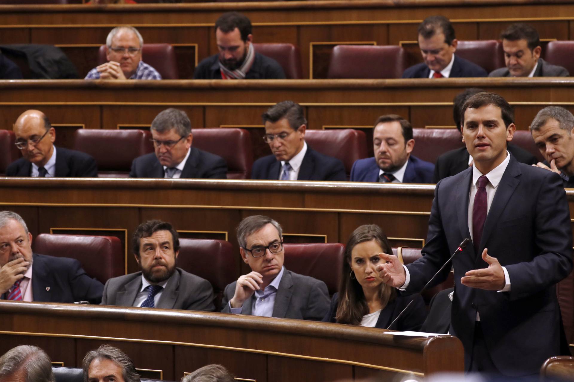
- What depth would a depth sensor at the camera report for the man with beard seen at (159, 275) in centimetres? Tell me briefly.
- 455 centimetres or so.
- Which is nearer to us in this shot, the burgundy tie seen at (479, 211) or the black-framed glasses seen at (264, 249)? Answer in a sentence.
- It's the burgundy tie.
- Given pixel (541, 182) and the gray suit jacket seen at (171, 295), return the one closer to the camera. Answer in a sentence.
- Pixel (541, 182) is in front.
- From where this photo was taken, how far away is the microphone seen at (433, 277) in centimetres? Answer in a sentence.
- The microphone seen at (433, 277) sits about 352 centimetres away.
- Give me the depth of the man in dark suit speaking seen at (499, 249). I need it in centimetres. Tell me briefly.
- Around 348 centimetres.
